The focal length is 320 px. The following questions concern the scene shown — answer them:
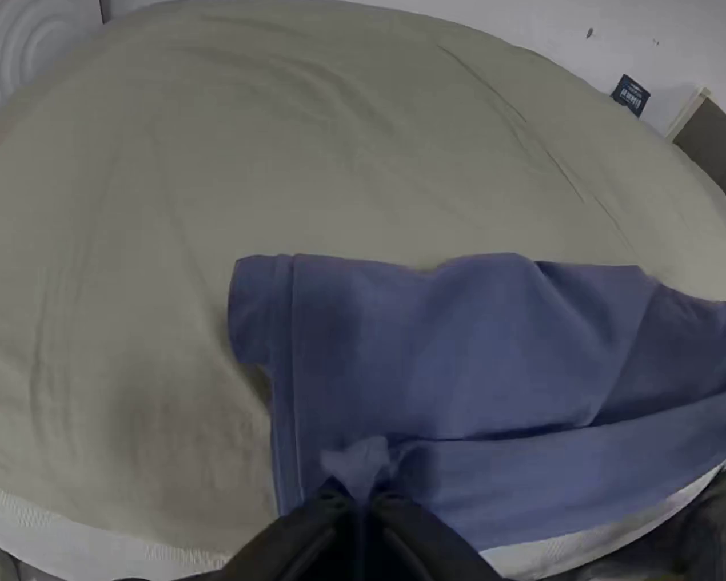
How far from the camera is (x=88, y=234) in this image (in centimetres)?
15.5

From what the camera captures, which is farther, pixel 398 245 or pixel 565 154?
pixel 565 154

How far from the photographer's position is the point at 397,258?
0.174m

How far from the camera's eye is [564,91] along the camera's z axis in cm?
52.9

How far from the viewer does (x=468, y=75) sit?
0.378 m

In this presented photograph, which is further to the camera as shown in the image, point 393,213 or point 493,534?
point 393,213

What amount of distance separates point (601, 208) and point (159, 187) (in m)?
0.373

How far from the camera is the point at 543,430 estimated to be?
13.9 centimetres

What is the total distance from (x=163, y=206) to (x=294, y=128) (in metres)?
0.110

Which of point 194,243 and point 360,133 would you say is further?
point 360,133

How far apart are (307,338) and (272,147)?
0.150 meters

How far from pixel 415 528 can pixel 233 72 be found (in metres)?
0.379

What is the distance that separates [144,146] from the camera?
198mm

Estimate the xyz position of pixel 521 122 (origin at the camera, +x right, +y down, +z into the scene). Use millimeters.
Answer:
(180, -201, 320)

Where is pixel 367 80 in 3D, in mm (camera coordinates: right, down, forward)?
(5, -217, 292)

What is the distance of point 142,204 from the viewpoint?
0.169m

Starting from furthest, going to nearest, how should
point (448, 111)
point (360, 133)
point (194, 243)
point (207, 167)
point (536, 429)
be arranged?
point (448, 111) > point (360, 133) > point (207, 167) > point (194, 243) > point (536, 429)

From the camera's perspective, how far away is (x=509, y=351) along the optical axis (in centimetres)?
14.7

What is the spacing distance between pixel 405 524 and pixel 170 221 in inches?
7.34

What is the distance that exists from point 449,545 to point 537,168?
30.7 cm

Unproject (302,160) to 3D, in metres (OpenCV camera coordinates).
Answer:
(-0.039, -0.086, 0.203)

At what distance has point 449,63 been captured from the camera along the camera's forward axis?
1.290ft

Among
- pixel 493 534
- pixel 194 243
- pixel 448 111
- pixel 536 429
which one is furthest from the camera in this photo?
pixel 448 111
